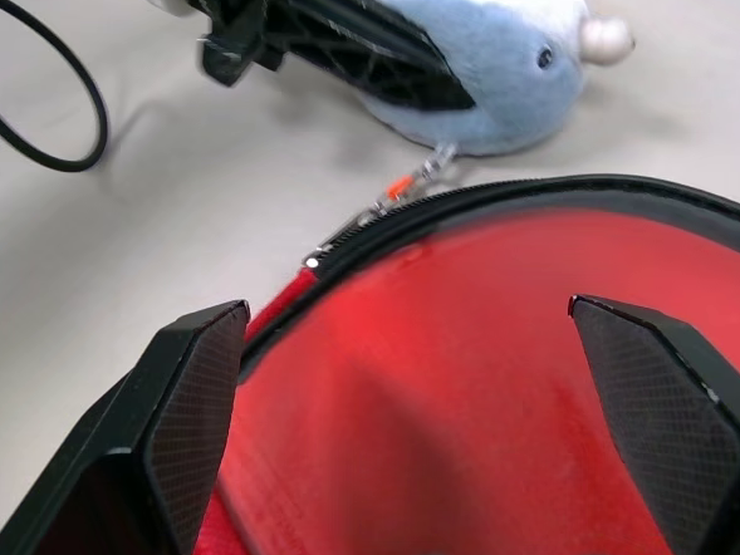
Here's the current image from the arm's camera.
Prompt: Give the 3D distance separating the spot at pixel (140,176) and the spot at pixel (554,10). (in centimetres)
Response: around 18.9 cm

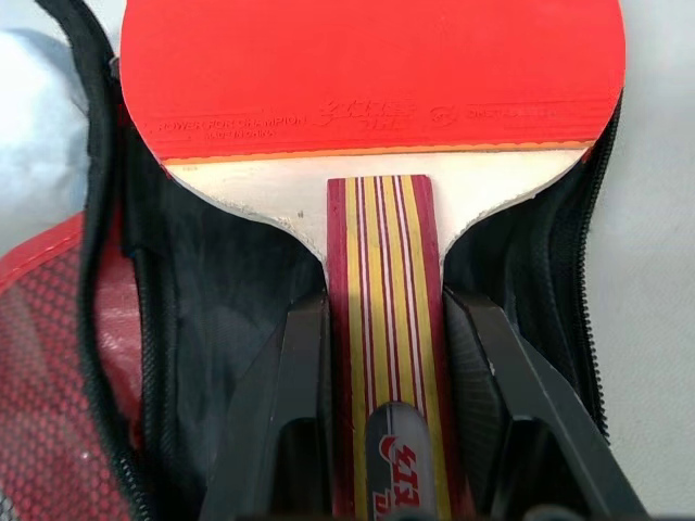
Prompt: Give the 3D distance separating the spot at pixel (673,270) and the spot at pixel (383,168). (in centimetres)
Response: around 9.0 cm

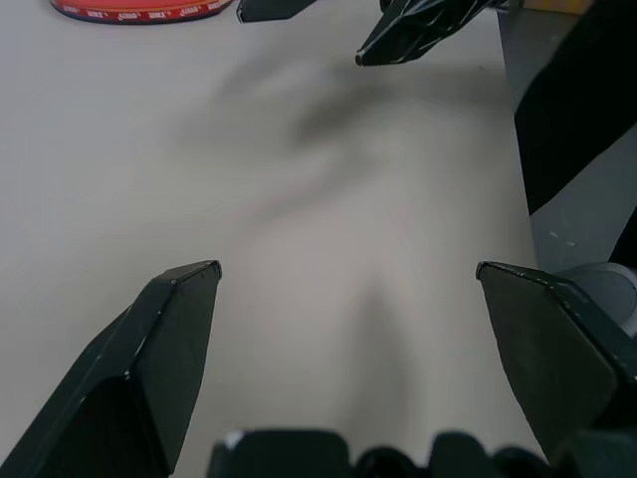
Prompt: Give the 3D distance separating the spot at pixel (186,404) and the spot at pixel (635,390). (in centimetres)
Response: around 7.5 cm

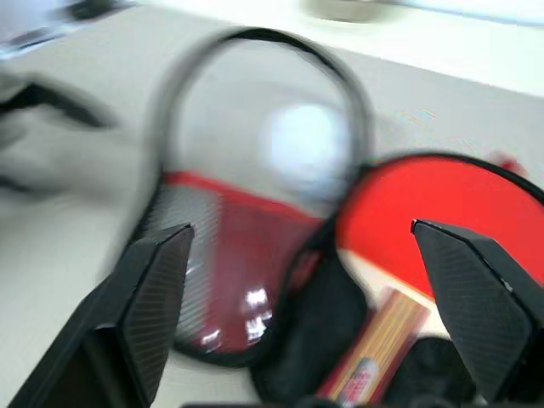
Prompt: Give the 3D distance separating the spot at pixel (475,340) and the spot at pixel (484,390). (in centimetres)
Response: around 1.0 cm

